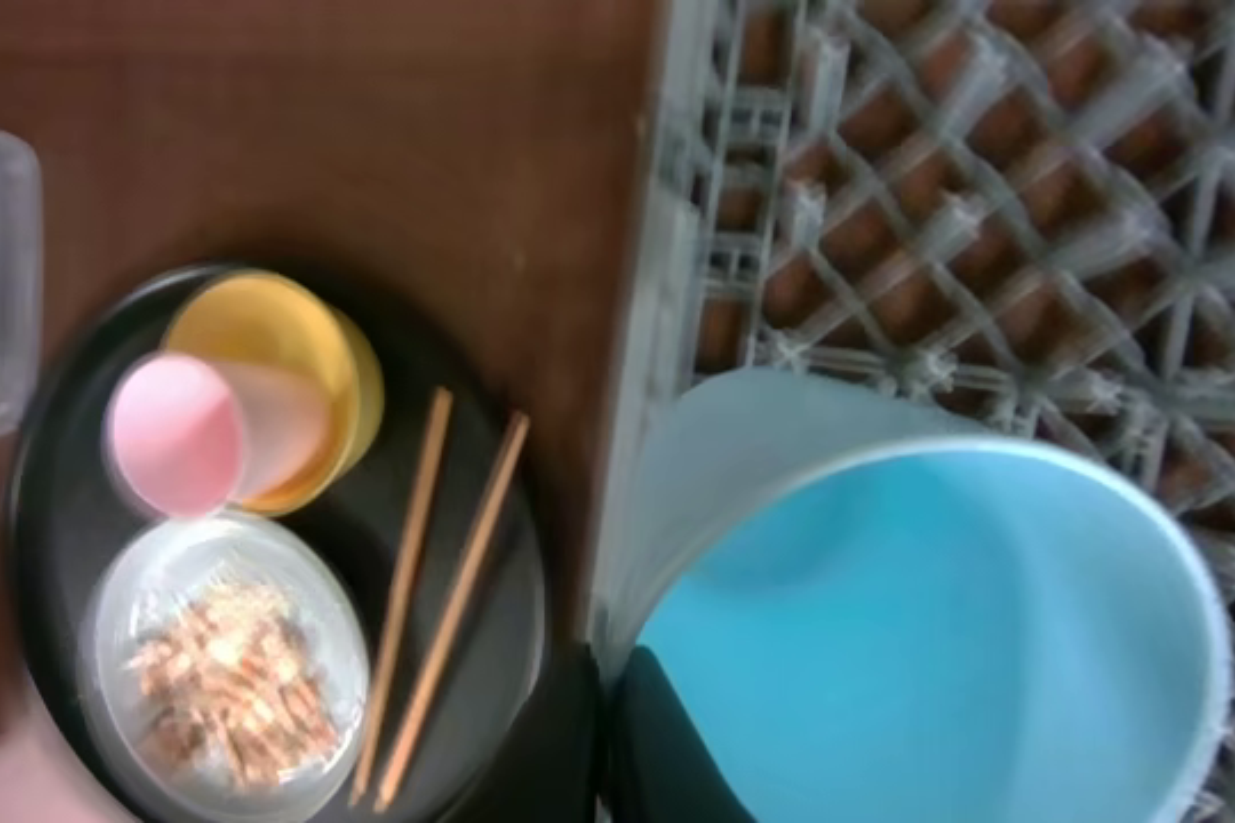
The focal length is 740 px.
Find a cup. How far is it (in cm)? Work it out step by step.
Pixel: (213, 424)
Endpoints: (106, 425), (317, 454)
Span in pixels = √((317 − 106)² + (454 − 425)²) = 213 px
Real span ≈ 9.6 cm
Depth = focal length × real span / span in pixels = 740 × 9.6 / 213 = 33.4 cm
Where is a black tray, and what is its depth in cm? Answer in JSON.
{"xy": [72, 524], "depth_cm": 46.6}
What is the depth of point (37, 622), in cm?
46.9
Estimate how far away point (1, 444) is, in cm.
48.1
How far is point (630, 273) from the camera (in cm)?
37.4
